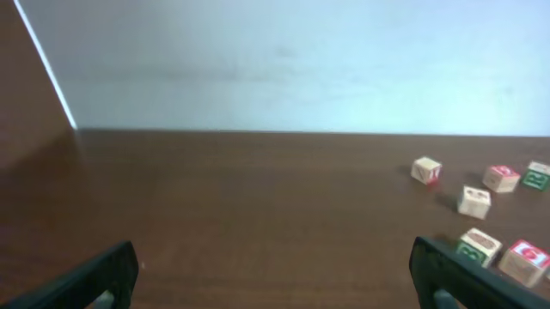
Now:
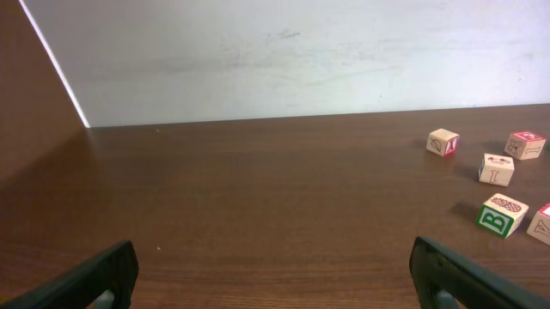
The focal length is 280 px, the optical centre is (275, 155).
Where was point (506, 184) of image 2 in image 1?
[482, 217]
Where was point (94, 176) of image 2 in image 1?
[80, 182]
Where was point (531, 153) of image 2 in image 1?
[506, 187]
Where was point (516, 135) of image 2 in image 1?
[493, 169]
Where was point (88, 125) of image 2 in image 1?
[76, 126]
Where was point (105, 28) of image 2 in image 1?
[101, 31]
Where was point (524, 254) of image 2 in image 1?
hidden
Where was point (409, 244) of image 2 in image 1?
[390, 273]
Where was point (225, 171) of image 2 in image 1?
[215, 185]
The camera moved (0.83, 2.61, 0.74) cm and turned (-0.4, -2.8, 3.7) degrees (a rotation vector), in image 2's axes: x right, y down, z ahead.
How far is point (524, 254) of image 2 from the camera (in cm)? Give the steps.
Same point in image 1: hidden, so can't triangulate
Depth by eye ≈ 27.4 cm
